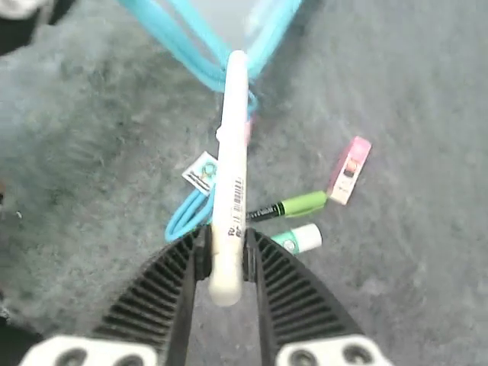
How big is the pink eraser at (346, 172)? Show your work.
Real span ≈ 6.1 cm
Endpoints: (335, 200), (361, 138)
Span in the image = √((361 - 335)² + (200 - 138)²) = 67 px
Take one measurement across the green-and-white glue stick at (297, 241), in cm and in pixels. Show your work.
Real span ≈ 2.0 cm
Endpoints: (293, 228), (301, 252)
Span in the image = √((301 - 293)² + (252 - 228)²) = 25 px
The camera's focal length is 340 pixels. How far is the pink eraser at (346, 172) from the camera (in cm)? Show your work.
Depth = focal length × real span / span in the image = 340 × 6.1 / 67 = 31.0 cm
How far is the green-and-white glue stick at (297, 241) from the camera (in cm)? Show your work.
Depth = focal length × real span / span in the image = 340 × 2.0 / 25 = 27.2 cm
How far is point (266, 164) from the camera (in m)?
0.304
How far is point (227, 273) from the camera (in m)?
0.128
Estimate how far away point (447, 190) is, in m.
0.328
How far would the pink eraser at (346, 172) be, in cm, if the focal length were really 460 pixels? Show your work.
Depth = focal length × real span / span in the image = 460 × 6.1 / 67 = 41.9 cm
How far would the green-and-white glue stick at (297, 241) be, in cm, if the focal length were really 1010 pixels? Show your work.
Depth = focal length × real span / span in the image = 1010 × 2.0 / 25 = 80.8 cm
